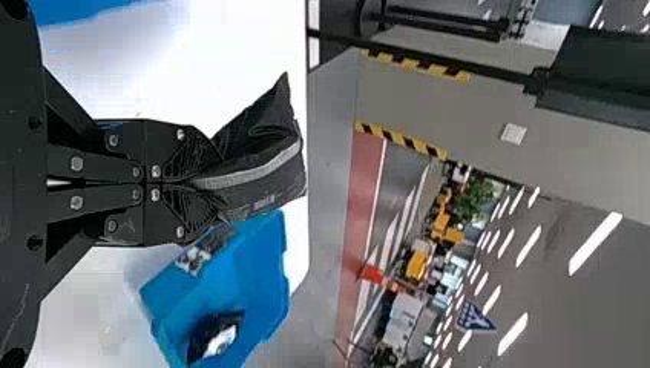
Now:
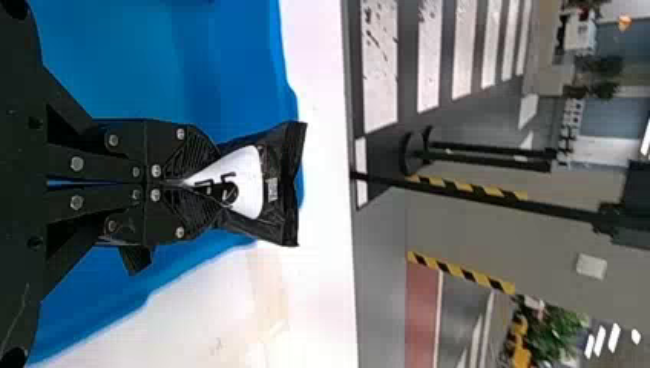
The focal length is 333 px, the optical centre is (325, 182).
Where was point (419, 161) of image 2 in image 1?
[374, 25]
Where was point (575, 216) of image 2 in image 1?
[510, 78]
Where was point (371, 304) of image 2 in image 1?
[319, 168]
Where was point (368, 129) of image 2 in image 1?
out of view
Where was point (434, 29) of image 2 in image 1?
out of view
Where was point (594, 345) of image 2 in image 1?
[498, 211]
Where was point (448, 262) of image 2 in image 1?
[391, 130]
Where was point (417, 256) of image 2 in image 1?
[364, 125]
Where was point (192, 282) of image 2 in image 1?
[142, 51]
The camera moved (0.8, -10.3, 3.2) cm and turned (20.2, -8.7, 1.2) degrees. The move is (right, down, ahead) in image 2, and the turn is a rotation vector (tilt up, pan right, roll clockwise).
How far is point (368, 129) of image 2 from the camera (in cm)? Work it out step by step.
Same point in image 1: out of view, so can't triangulate
Depth by eye ≈ 196.8 cm
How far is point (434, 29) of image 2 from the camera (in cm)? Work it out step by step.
Same point in image 1: out of view, so can't triangulate
Depth by eye ≈ 245.1 cm
